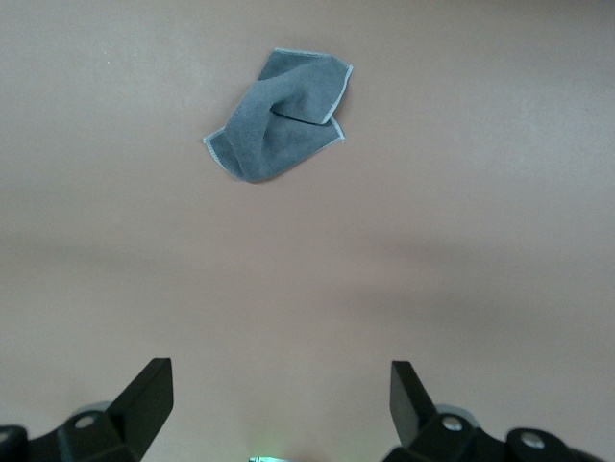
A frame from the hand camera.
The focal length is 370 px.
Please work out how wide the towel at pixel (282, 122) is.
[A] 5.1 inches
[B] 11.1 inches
[A]
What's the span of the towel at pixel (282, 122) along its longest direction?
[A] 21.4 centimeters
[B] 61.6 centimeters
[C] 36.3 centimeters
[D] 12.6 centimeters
[A]
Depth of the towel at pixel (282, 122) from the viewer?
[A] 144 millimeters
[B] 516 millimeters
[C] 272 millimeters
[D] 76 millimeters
[B]
